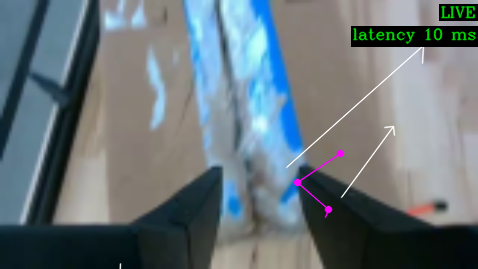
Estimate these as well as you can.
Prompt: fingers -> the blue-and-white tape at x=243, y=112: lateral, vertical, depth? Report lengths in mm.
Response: left 9mm; up 9mm; forward 86mm

